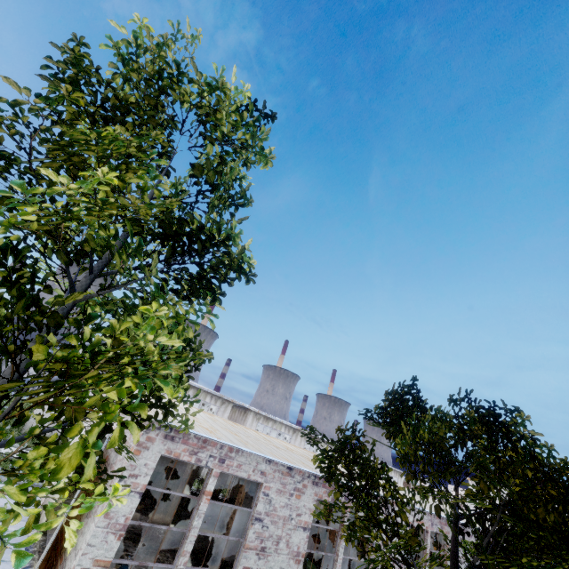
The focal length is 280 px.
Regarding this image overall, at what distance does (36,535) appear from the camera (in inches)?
83.0

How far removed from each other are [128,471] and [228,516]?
17.2 m

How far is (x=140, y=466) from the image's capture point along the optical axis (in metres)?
7.55

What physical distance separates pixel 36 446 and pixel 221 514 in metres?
22.2

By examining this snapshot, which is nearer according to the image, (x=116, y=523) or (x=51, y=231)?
(x=51, y=231)

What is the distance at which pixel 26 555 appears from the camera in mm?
1961

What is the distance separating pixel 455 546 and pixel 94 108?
1167 cm

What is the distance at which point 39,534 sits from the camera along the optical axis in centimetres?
212

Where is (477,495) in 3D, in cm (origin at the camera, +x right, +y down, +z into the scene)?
(417, 456, 614)

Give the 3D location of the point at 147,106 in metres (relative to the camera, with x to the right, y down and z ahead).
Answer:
(-2.31, -2.99, 4.78)

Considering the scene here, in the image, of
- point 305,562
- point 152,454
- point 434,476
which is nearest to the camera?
point 434,476

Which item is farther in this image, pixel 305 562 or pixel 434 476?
pixel 305 562

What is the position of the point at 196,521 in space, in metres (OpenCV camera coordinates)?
(-2.49, 6.73, 8.08)

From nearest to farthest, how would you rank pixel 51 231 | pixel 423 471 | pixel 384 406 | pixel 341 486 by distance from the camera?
pixel 51 231 < pixel 423 471 < pixel 384 406 < pixel 341 486

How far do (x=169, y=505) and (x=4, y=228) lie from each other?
19.7 m

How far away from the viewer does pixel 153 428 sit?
17.9 feet

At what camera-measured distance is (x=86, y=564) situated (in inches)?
258

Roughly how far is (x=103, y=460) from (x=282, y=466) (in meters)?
7.95

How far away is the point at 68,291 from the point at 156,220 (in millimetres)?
2066

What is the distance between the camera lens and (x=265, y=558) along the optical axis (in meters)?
9.00

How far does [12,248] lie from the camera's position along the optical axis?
11.7 feet

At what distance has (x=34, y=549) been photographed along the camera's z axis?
31.3 ft

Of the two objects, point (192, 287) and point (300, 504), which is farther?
point (300, 504)
